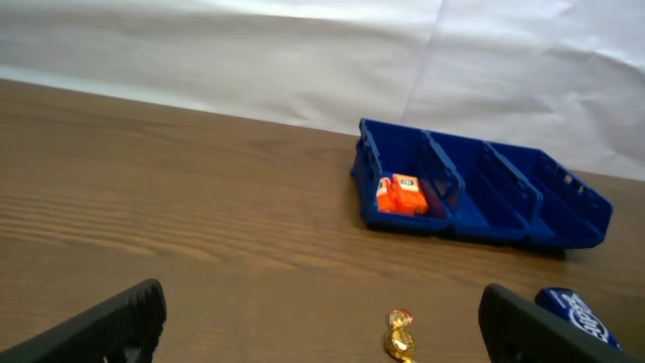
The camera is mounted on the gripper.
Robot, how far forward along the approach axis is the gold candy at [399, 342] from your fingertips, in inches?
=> ~4.4in
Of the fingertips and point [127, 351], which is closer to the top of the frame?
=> The fingertips
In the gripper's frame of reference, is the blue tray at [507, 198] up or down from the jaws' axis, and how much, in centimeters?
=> Down: 13.4cm
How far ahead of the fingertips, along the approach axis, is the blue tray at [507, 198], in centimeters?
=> ~31.5cm
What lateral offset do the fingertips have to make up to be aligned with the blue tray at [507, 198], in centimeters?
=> Right: 23.0cm
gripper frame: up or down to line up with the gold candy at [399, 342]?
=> Down
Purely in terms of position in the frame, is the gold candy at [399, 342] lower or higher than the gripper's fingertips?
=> Lower
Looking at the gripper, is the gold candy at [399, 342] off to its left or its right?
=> Right
